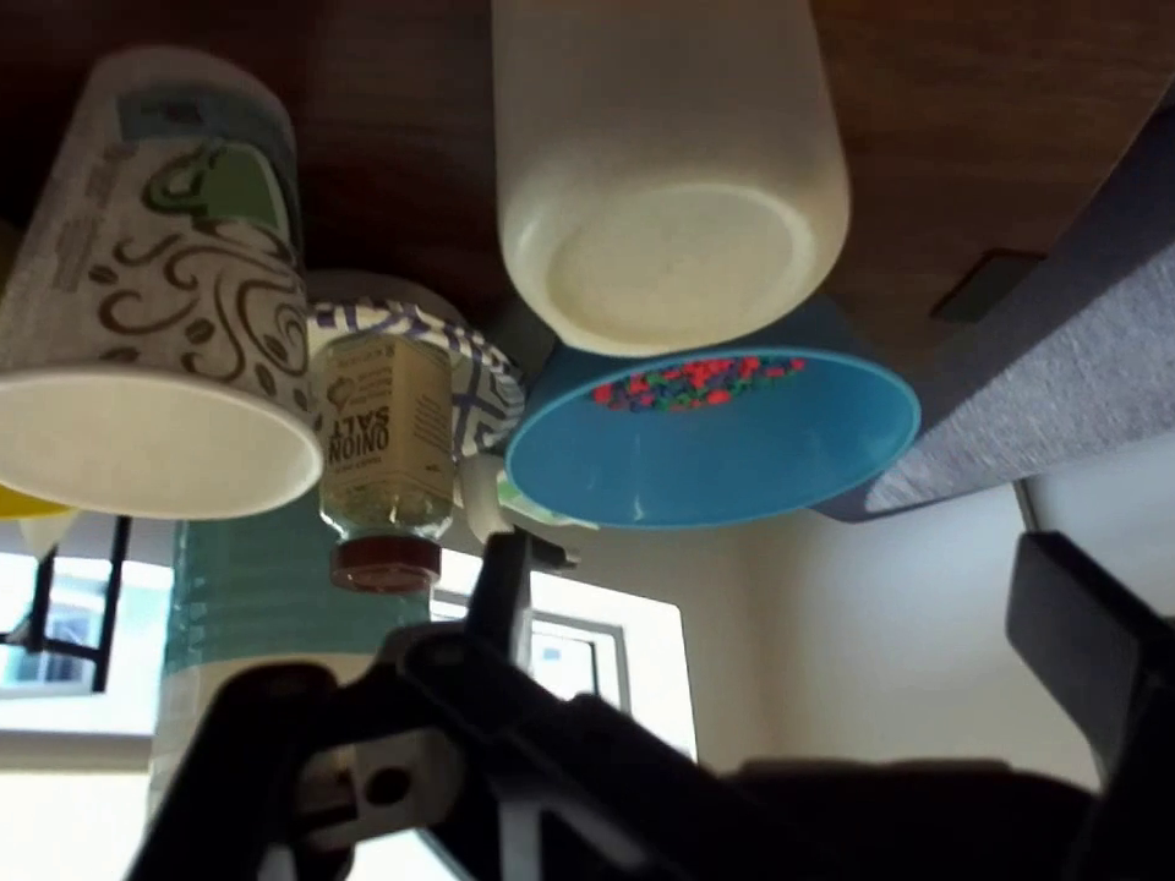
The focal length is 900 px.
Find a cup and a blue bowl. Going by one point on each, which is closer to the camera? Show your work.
Cup: pixel (130, 411), depth ≈ 22.2 cm
Blue bowl: pixel (744, 460), depth ≈ 45.3 cm
Compare the depths: 22.2 < 45.3
Answer: cup
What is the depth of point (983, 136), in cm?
31.8
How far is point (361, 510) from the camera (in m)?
0.361
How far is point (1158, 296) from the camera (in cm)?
108.8
